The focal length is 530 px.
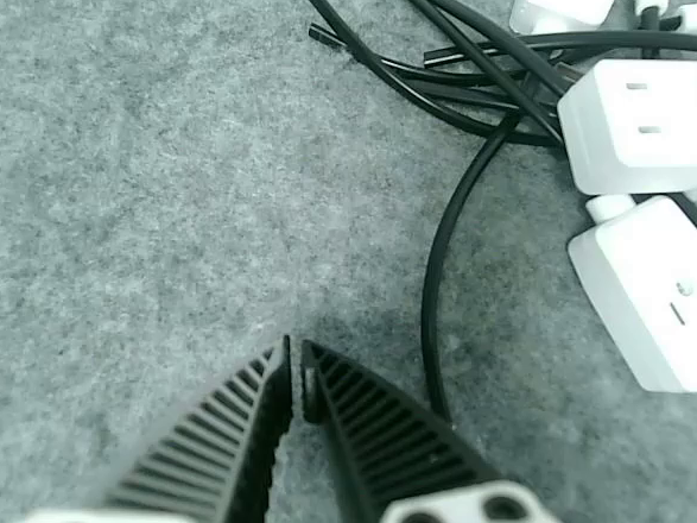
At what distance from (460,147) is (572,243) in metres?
0.042

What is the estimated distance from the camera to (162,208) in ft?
0.488

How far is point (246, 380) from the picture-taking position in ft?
0.362

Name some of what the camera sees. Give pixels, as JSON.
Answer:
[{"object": "curved black cord", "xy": [437, 283]}]

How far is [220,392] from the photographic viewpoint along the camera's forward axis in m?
0.104

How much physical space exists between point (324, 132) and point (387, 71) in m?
0.026

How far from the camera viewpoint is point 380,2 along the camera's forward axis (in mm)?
166

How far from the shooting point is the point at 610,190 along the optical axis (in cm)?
13.6

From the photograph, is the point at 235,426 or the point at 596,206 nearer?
the point at 235,426

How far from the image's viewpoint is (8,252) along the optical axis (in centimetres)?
14.4

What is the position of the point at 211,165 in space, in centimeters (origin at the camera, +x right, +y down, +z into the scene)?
(-3.9, -2.7, 15.2)

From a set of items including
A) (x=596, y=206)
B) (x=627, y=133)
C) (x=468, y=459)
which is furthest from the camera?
(x=596, y=206)

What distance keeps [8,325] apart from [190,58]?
0.089 meters

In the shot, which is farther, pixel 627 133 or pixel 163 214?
pixel 163 214

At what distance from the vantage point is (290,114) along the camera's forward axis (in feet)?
0.516

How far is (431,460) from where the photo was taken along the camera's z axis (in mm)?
85

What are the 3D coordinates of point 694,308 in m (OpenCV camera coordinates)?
(0.087, 0.012, 0.136)

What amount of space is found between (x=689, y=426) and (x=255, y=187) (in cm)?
13.4
